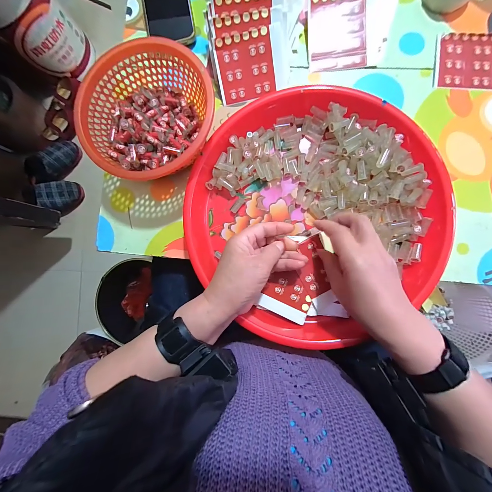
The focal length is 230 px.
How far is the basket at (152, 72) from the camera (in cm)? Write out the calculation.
Edges: (144, 37), (144, 181)
Real size: about 19.6 cm
Size in the image = 181 - 37 = 144 px
Depth = focal length * real size / size in the image = 230 * 19.6 / 144 = 31.3 cm
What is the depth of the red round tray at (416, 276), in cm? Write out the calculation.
Edges: (182, 216), (454, 216)
Real size: about 36.5 cm
Size in the image = 454 - 182 = 272 px
Depth = focal length * real size / size in the image = 230 * 36.5 / 272 = 30.9 cm
